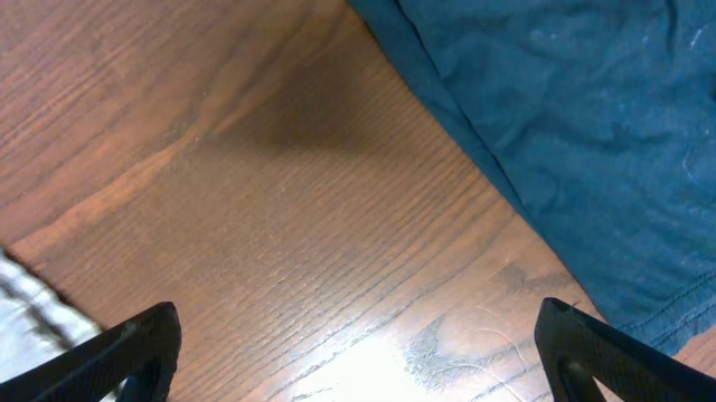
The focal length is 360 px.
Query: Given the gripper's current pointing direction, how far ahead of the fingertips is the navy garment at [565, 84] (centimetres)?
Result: 16.8 cm in the pointing direction.
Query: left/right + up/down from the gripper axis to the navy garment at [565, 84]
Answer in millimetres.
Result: You'd move 133 mm to the right and 43 mm up.
